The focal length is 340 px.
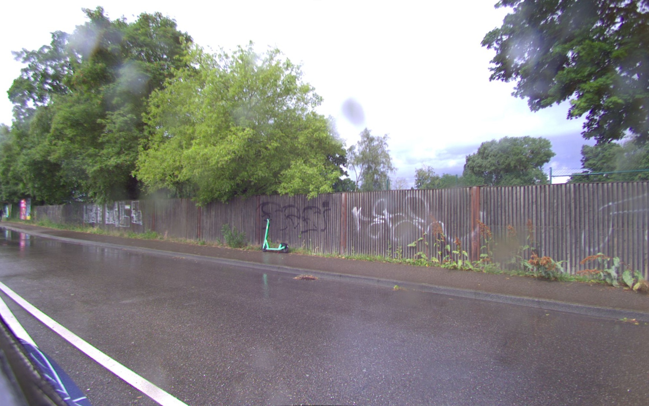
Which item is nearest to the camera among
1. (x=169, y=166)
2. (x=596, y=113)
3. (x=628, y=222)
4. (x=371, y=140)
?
(x=628, y=222)

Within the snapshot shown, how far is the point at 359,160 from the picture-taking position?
7384 cm

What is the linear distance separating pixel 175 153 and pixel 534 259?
12.5m

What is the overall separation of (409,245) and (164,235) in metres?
13.0

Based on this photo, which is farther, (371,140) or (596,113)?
(371,140)

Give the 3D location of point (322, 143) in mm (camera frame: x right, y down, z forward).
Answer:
(142, -2510, 14881)

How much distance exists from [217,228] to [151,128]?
19.9ft

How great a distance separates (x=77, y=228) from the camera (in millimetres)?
24582

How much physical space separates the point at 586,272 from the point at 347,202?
20.2ft

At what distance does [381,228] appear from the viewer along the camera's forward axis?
10119 mm

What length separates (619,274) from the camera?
21.1 feet

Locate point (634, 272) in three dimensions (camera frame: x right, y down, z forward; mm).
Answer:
(6166, 1340, 6607)

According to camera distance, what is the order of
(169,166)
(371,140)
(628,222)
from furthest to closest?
(371,140)
(169,166)
(628,222)

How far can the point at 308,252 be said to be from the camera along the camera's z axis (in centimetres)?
1163

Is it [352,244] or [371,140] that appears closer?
[352,244]

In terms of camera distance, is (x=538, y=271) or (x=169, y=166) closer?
(x=538, y=271)

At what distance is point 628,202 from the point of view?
6899 millimetres

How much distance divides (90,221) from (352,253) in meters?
22.0

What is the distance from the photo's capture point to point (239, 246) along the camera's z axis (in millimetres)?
13211

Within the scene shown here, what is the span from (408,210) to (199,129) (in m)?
8.69

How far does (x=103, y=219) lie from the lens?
22.3 meters

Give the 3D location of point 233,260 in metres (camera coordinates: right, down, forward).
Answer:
(-3.34, 2.21, 13.14)

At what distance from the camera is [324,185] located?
1097 cm
